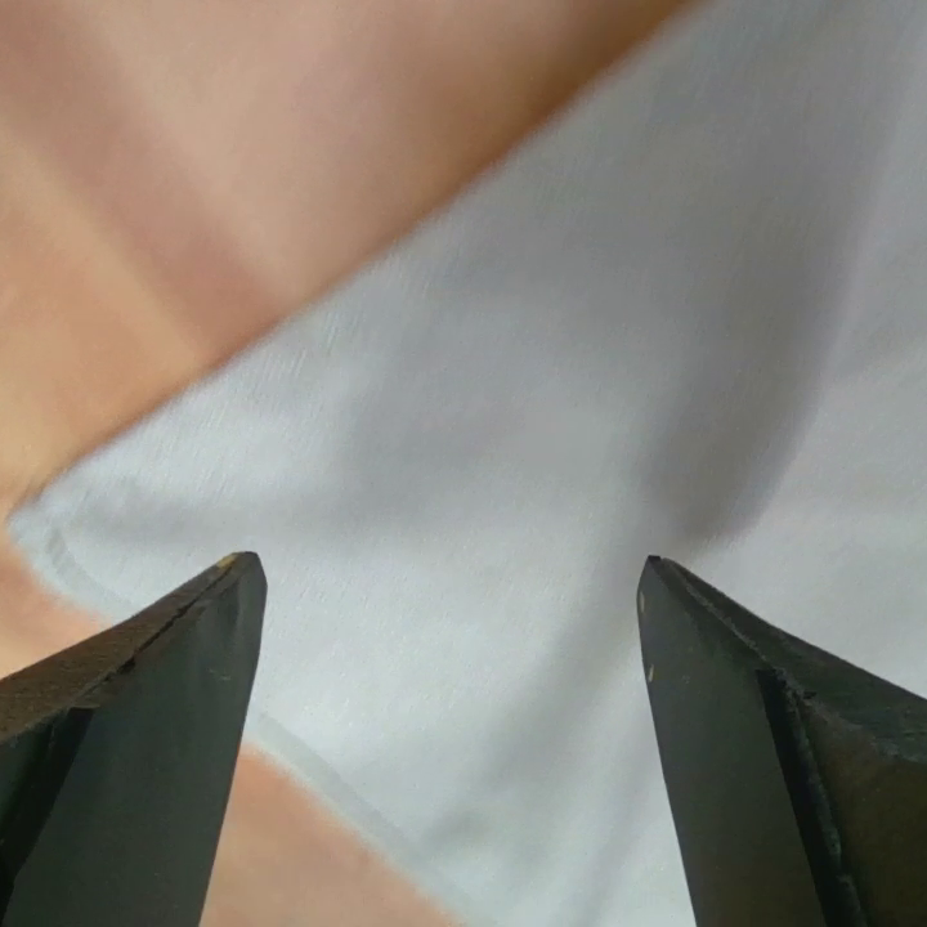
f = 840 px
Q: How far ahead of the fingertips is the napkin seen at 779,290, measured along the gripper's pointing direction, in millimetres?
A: I'd say 38 millimetres.
